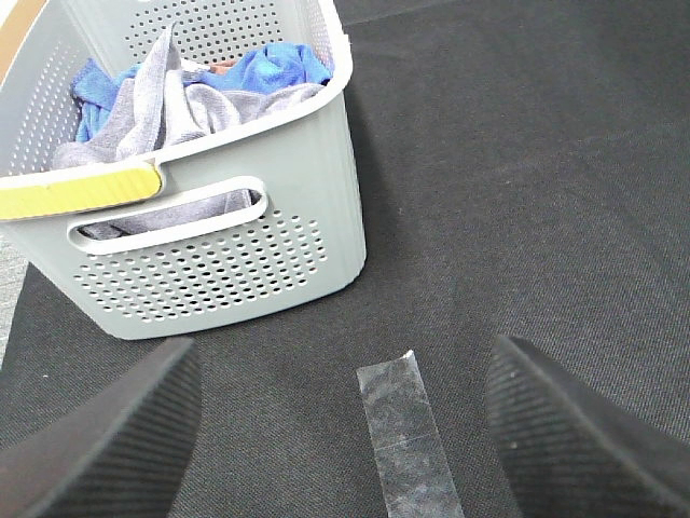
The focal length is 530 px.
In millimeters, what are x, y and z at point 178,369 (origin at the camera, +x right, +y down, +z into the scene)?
(-32, 26, 105)

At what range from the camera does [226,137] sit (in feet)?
0.93

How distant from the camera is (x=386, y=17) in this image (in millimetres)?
718

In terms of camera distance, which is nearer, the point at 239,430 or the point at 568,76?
the point at 239,430

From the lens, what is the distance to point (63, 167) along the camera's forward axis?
1.294 ft

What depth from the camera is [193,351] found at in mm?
116

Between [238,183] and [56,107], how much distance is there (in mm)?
278

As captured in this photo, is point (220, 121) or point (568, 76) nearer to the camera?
point (220, 121)

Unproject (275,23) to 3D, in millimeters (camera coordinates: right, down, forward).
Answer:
(-77, -241, 609)

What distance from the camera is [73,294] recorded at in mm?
379

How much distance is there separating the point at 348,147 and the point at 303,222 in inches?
2.32

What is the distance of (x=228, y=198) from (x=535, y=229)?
0.27 m

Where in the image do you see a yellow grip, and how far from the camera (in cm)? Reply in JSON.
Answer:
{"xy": [76, 193], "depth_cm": 28.8}

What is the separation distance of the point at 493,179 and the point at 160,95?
0.985 feet

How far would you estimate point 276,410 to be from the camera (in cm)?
38.2

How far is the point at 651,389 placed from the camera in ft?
1.16

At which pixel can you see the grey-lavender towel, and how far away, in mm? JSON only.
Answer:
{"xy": [178, 113], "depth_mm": 419}

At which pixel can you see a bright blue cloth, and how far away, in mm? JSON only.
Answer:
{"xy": [271, 67], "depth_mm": 508}

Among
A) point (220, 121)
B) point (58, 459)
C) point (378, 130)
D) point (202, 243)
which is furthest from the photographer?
point (378, 130)

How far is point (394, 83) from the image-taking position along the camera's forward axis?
2.025ft

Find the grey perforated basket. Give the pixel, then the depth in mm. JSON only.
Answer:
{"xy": [217, 271], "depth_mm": 372}
